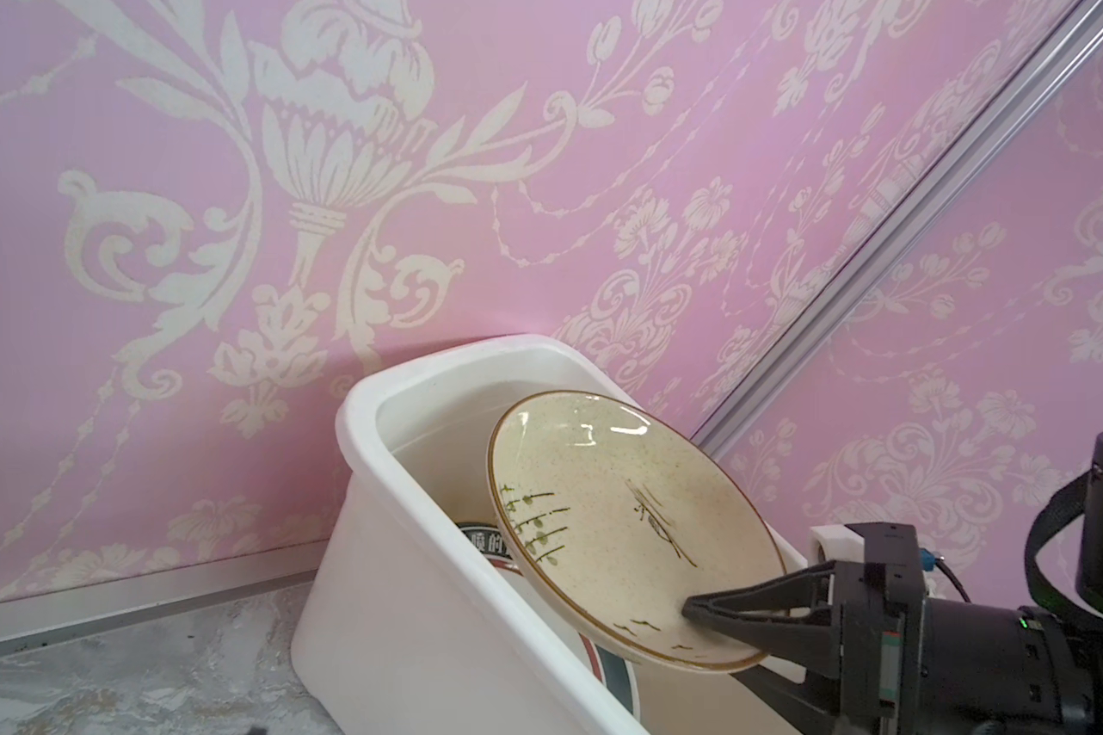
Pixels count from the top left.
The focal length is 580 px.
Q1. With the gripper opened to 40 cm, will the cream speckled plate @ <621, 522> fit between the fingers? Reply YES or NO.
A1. YES

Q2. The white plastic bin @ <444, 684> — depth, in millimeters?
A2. The white plastic bin @ <444, 684> sits about 270 mm away.

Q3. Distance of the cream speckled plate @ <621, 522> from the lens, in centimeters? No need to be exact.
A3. The cream speckled plate @ <621, 522> sits about 34 cm away.

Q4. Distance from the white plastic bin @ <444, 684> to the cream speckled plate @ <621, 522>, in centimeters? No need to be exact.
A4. Looks like 13 cm.

